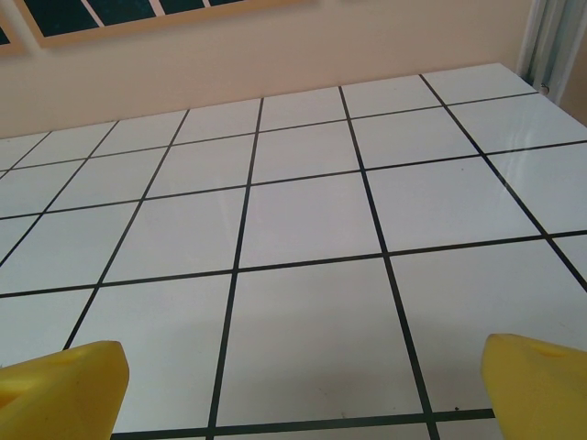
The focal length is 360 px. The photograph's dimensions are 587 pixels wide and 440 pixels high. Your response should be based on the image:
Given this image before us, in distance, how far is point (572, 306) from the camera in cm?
18.7

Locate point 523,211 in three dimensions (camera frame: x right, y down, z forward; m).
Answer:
(0.157, -0.009, 0.245)

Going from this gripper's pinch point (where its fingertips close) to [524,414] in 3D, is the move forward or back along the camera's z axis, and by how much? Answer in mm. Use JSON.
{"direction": "back", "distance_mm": 17}

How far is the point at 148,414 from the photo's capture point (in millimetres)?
179

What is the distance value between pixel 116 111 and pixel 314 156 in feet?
1.002

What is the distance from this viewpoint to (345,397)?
171 mm

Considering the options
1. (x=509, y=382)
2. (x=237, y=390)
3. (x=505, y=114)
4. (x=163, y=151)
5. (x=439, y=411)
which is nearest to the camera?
(x=509, y=382)

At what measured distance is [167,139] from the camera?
1.372 ft

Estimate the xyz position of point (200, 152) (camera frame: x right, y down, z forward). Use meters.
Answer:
(-0.098, -0.075, 0.382)

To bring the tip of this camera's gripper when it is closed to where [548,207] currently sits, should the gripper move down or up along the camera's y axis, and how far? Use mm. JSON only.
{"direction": "up", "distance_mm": 45}

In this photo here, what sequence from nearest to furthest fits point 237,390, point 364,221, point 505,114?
1. point 237,390
2. point 364,221
3. point 505,114

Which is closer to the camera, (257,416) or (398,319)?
(257,416)

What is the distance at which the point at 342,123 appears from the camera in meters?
0.383

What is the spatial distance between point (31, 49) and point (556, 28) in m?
0.606

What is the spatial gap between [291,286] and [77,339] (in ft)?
0.445

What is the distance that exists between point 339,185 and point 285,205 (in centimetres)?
4.9

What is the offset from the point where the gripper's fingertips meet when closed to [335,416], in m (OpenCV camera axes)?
(0.017, 0.054, 0.072)

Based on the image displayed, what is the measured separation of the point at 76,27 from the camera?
1.367 ft

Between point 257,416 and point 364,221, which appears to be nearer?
point 257,416

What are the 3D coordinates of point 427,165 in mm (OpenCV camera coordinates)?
(113, -49, 302)

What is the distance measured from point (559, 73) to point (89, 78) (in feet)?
1.842

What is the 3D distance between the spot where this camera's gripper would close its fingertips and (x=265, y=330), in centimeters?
11.7

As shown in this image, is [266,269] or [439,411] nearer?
[439,411]

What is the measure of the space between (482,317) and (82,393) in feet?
0.609

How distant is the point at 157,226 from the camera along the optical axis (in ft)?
0.971

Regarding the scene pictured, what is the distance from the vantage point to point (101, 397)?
3.26 inches

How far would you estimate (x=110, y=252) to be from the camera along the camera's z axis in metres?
0.280
